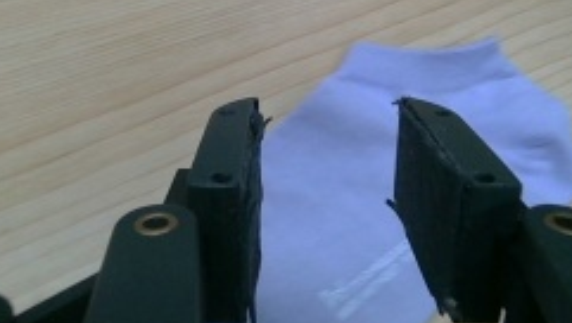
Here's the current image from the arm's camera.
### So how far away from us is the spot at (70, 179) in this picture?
around 18.1cm

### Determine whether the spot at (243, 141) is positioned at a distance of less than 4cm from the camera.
nope

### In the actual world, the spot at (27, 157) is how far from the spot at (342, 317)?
around 12.2cm

